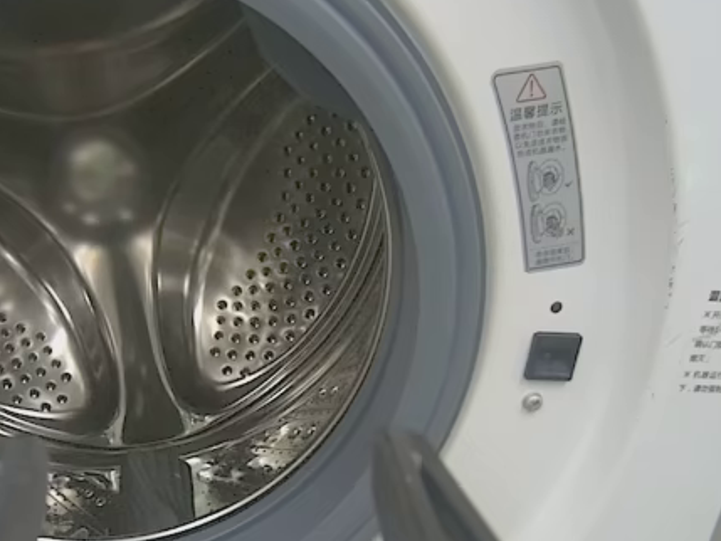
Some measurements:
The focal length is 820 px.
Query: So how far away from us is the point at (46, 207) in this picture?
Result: 26.1 in.
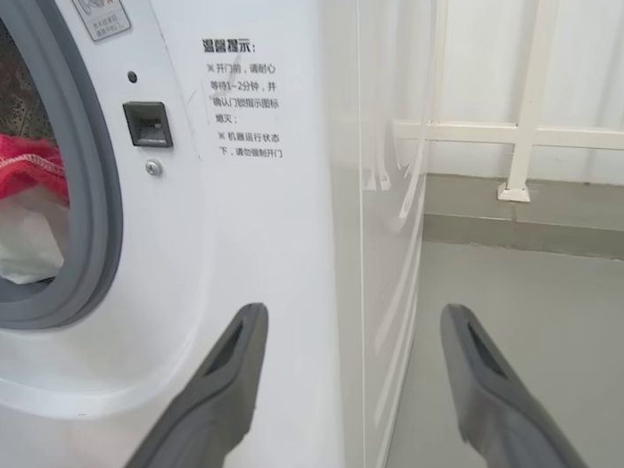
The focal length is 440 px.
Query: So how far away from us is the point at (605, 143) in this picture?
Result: 38.9 in.
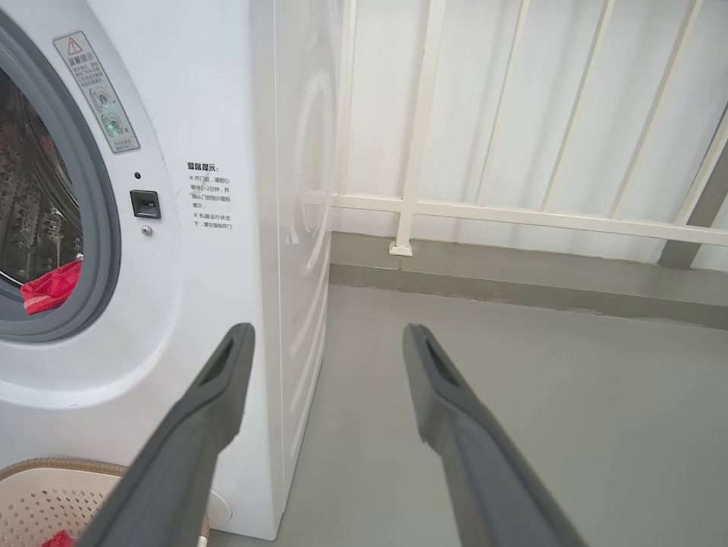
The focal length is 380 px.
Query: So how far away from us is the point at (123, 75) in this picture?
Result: 9.9 in.
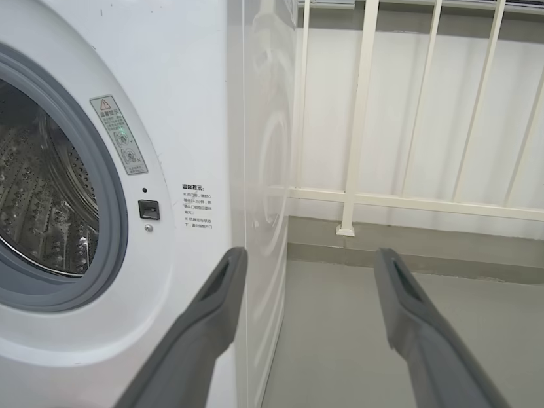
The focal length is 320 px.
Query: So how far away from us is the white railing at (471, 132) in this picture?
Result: 45.0 in.
